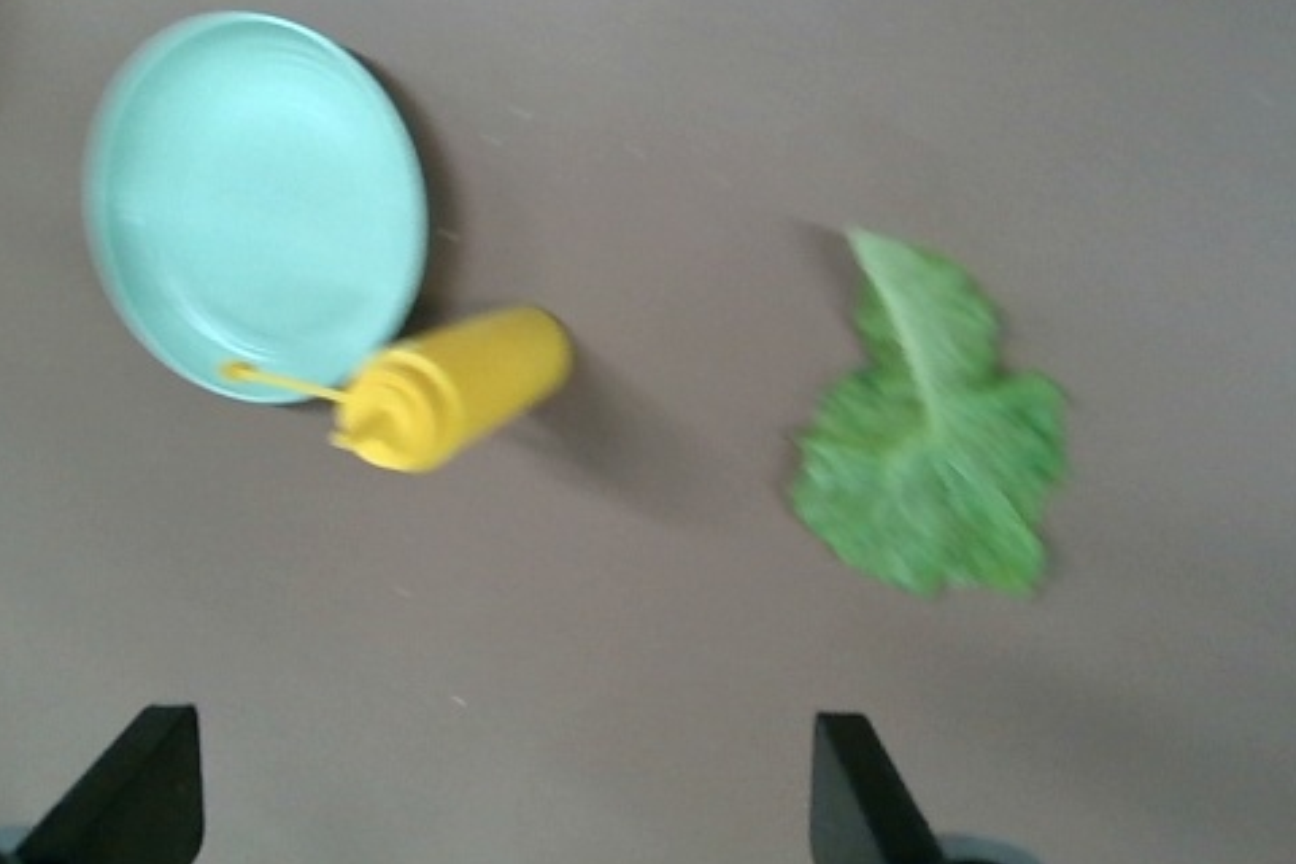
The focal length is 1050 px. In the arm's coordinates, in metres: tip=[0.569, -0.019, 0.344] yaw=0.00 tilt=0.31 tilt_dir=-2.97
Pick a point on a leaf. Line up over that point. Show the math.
Leaf: at (935, 446)
Going straight down, the gripper lands at: (780, 363)
Offset right in the picture ≈ 0.070 m
Offset up in the picture ≈ -0.032 m
Picture right, in the arm's axes = (cos(yaw), sin(yaw)) = (cos(0.00), sin(0.00)) = (1.000, 0.000)
Picture up, in the arm's axes = (-sin(yaw), cos(yaw)) = (0.000, 1.000)
Move = offset right * picture right + offset up * picture up = 0.070 * (1.000, 0.000) + (-0.032) * (0.000, 1.000) = (0.070, -0.032) m
New position = tip + move = (0.569, -0.019) + (0.070, -0.032) = (0.639, -0.051) m
Length of the move = sqrt(0.070^2 + (-0.032)^2) = 0.077 m
Lined up to begin with (within 0.02 m)? 0.077 >= 0.02, so no
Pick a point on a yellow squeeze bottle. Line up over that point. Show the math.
Yellow squeeze bottle: at (460, 379)
Going straight down, the gripper lands at: (780, 363)
Offset right in the picture ≈ -0.108 m
Offset up in the picture ≈ 0.010 m
Picture right, in the arm's axes = (cos(yaw), sin(yaw)) = (cos(0.00), sin(0.00)) = (1.000, 0.000)
Picture up, in the arm's axes = (-sin(yaw), cos(yaw)) = (0.000, 1.000)
Move = offset right * picture right + offset up * picture up = -0.108 * (1.000, 0.000) + 0.010 * (0.000, 1.000) = (-0.108, 0.010) m
New position = tip + move = (0.569, -0.019) + (-0.108, 0.010) = (0.461, -0.009) m
Length of the move = sqrt((-0.108)^2 + 0.010^2) = 0.108 m
Lined up to begin with (within 0.02 m)? 0.108 >= 0.02, so no
